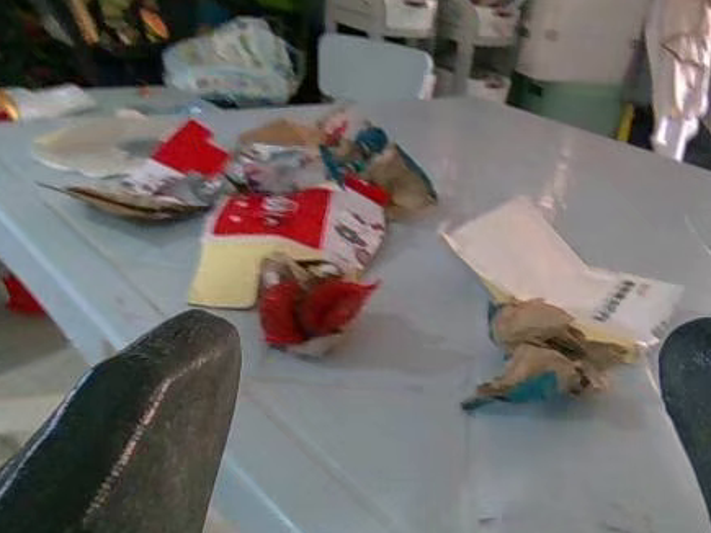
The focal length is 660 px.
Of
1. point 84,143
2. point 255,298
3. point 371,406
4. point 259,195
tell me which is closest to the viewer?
point 371,406

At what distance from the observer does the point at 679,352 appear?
0.095 meters

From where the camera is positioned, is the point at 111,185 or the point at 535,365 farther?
the point at 111,185

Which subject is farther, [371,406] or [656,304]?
[656,304]

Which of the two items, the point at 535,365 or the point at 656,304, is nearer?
the point at 535,365

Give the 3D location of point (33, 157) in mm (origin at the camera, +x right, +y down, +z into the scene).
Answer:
(-257, -86, 554)

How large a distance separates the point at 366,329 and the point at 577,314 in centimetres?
13.9

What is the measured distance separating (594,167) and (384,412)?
0.590 metres

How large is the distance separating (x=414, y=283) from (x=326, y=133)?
28.0 cm

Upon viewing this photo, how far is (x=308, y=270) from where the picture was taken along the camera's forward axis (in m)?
0.359

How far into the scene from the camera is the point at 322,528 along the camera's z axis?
0.822 ft

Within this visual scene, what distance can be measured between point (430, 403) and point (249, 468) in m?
0.096

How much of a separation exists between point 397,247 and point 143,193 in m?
0.184

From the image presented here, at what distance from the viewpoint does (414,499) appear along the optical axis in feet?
0.875

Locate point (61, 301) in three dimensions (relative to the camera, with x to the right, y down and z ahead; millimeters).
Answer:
(-167, 20, 389)

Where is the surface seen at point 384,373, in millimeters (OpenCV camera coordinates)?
(15, 56, 344)

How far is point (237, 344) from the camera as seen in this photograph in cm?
10.3

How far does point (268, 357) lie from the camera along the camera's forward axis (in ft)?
1.134

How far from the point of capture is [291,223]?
1.439 feet

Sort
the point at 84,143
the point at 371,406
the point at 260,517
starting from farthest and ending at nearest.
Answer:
the point at 84,143 → the point at 371,406 → the point at 260,517

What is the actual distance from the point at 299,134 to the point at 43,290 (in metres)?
0.310

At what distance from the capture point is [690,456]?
9.3cm

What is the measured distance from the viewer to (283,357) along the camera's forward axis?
34.7 cm
